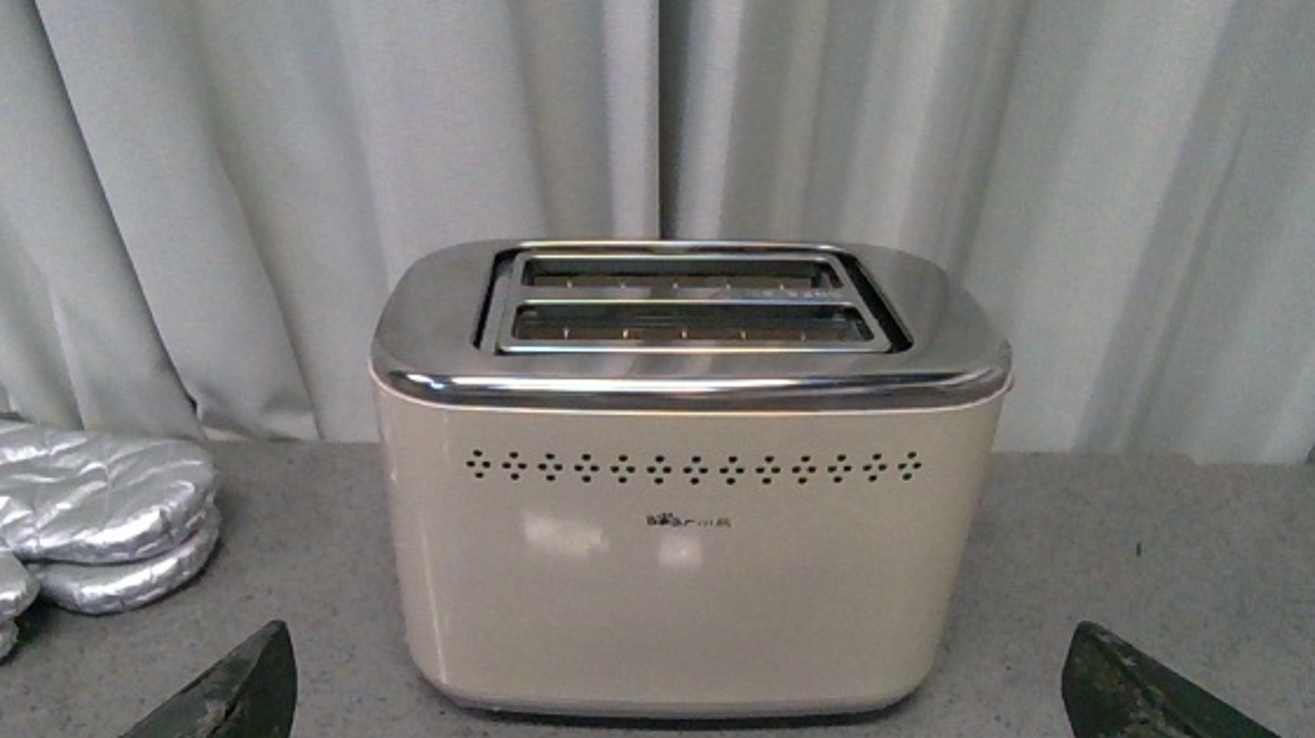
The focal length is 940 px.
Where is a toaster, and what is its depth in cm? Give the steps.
Position in the image: (685, 467)
Edge pixels: (387, 479), (980, 479)
Span in pixels = 980 − 387 = 593 px
Physical span ≈ 23.0 cm
Depth = focal length × physical span / span in pixels = 940 × 23.0 / 593 = 36.5 cm
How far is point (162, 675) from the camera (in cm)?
45.6
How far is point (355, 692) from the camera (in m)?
0.445
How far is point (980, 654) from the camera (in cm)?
46.7
